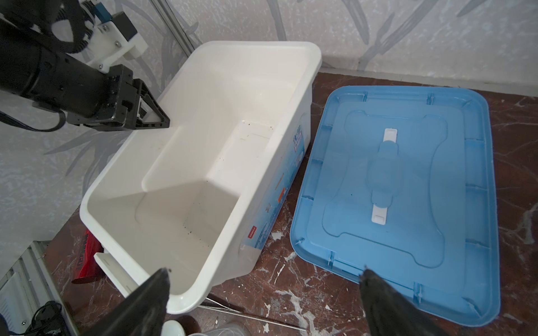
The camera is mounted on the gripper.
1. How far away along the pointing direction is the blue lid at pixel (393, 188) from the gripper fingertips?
191 mm
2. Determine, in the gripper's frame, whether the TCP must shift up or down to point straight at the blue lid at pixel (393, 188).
down
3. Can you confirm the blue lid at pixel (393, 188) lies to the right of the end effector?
yes
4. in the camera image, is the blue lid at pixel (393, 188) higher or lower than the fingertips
higher
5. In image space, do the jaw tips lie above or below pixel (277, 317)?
above
